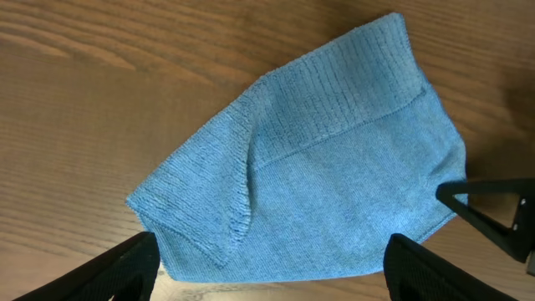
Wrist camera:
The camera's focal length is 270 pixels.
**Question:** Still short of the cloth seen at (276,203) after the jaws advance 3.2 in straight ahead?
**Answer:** yes

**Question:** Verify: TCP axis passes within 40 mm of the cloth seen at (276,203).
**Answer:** no

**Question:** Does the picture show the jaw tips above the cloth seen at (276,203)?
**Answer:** no

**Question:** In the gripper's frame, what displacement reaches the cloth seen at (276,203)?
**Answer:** 0.3 in right, 3.4 in down and 5.5 in forward

